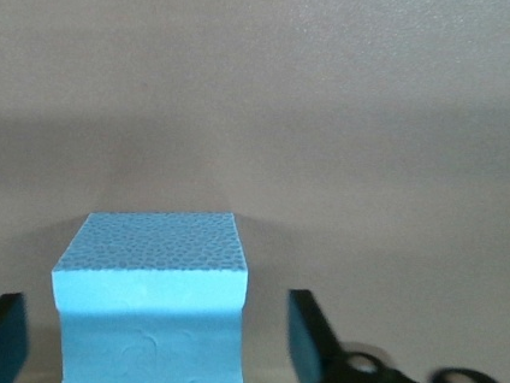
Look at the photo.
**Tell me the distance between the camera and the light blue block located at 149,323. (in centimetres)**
13.8

